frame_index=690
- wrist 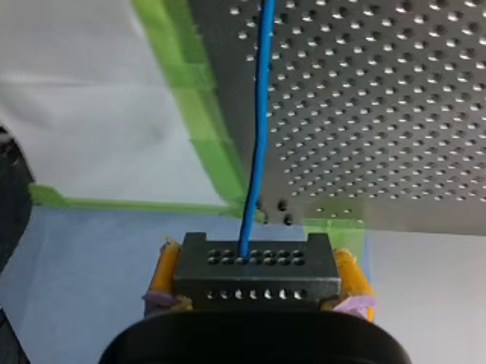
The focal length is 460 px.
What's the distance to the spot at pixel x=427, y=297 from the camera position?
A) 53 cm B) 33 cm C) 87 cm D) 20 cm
C
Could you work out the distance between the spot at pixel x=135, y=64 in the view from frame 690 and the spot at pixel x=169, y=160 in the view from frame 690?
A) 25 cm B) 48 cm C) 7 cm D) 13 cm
D
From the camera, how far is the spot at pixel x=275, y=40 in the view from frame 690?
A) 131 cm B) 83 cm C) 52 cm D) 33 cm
D
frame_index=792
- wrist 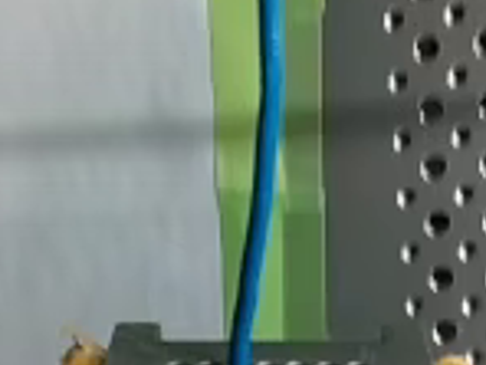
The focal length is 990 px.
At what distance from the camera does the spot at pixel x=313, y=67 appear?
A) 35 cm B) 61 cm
A
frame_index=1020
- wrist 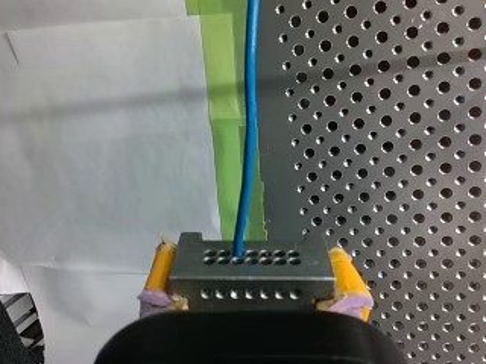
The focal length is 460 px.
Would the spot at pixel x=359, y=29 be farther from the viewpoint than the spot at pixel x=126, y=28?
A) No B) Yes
A
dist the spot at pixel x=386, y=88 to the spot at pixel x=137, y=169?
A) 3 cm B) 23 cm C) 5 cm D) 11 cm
B
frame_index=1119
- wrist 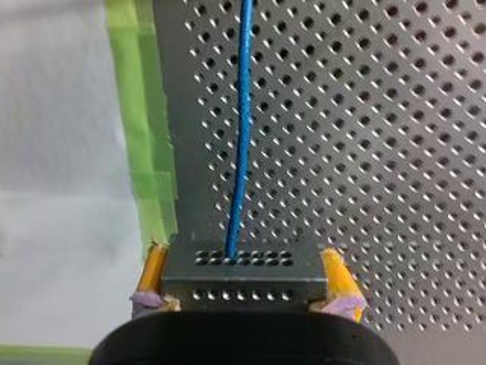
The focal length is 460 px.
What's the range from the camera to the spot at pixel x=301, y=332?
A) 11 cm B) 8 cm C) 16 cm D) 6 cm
B
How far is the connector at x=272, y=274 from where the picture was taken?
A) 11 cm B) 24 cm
A
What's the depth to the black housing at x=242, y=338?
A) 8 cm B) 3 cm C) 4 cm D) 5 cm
A
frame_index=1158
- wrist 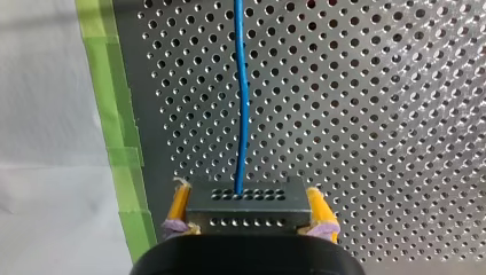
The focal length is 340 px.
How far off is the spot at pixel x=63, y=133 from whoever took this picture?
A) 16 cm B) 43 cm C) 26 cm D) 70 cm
B
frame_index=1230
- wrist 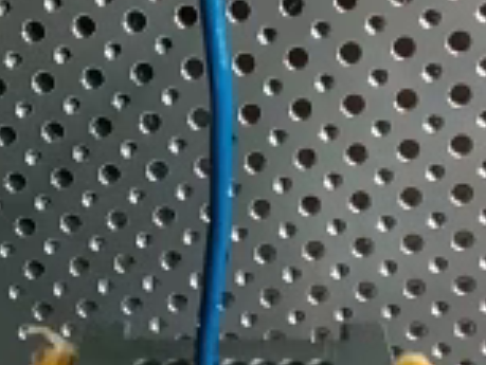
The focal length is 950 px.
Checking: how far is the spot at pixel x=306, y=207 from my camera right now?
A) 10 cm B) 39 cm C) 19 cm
B
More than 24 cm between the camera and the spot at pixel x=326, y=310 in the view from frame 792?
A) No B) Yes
B
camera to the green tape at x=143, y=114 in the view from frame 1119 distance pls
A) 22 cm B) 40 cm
B
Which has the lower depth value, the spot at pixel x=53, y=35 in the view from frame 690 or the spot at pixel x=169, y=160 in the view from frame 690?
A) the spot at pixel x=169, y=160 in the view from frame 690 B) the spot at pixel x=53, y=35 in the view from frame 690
B
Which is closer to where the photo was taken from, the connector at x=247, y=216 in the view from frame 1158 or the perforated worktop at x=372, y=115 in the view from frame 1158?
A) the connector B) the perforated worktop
A
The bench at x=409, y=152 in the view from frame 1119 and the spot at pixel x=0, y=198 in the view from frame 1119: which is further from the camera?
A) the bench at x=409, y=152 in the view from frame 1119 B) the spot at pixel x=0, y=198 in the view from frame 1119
B
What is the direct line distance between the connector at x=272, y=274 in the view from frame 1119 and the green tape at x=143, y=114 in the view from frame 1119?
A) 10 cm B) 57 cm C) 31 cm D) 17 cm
C
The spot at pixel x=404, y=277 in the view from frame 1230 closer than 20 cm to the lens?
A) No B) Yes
A
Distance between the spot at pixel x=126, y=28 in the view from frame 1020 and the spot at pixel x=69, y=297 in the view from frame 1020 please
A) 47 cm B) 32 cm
B
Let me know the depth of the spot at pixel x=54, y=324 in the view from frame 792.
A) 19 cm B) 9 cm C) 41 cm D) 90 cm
C
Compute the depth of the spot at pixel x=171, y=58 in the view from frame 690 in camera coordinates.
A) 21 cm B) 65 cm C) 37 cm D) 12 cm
C
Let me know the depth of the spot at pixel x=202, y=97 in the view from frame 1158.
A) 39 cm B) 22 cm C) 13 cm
A
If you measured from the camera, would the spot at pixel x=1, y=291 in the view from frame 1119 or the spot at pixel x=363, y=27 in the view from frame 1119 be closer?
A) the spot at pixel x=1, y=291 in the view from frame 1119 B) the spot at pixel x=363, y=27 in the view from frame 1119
B
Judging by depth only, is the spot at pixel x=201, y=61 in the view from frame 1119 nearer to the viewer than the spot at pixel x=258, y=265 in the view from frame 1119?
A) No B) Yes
A
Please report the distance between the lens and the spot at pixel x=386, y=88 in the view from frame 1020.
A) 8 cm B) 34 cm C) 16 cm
B
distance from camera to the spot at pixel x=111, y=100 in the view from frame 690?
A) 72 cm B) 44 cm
B
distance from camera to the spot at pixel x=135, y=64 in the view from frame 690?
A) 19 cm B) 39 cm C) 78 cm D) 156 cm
B
